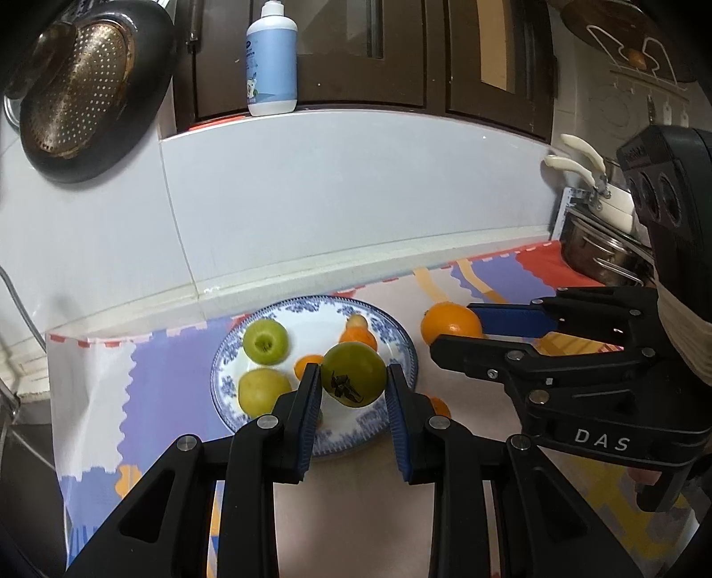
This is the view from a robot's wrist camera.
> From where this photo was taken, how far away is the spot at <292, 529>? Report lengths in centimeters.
15.0 cm
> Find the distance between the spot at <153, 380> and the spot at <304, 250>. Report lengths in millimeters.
257 mm
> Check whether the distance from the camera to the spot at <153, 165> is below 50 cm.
yes
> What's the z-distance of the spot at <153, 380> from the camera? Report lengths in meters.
0.254 m
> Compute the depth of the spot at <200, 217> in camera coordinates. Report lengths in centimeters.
27.0 cm
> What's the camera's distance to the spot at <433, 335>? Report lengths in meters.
0.141 m
